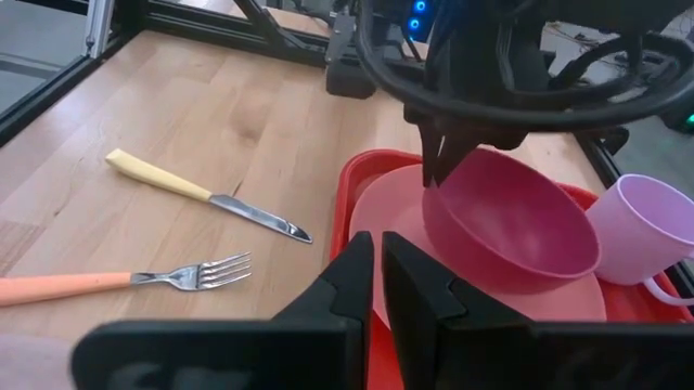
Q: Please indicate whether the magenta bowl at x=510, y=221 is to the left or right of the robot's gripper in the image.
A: right
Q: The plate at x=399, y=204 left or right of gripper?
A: right
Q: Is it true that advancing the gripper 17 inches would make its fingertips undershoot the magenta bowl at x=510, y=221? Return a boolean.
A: false
